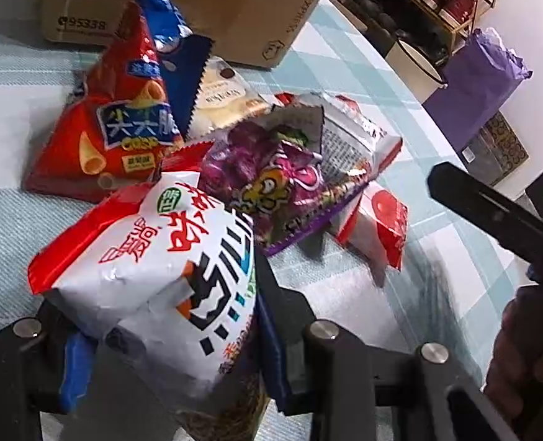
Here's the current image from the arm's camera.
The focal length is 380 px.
Operator: When you look at this photo, can you tell me which of the two, the purple bag at [275, 177] or the white bag at [162, 283], is positioned farther away from the camera that took it?
Robot: The purple bag is further away.
Operator: Distance of the spot at [442, 18] from the lens?
Robot: The depth is 1309 millimetres.
Operator: depth from camera for the red cone bag at [112, 134]
Robot: Looks like 150 millimetres.
Operator: Does the camera see the spot at [264, 153] from a shorter distance than the spot at [313, 342]?
Robot: nope
Operator: Of the spot at [346, 59] and the spot at [56, 336], which is a longer way from the camera?
Robot: My answer is the spot at [346, 59].
Operator: camera to the spot at [486, 160] distance pls
Robot: Depth: 1461 millimetres.
Operator: Give the depth of the spot at [143, 32] relative to the camera.
Robot: The camera is 137 millimetres from the spot at [143, 32].
Operator: dist the purple bag at [275, 177] to the spot at [442, 18]?
Robot: Somewhere around 1557 millimetres.
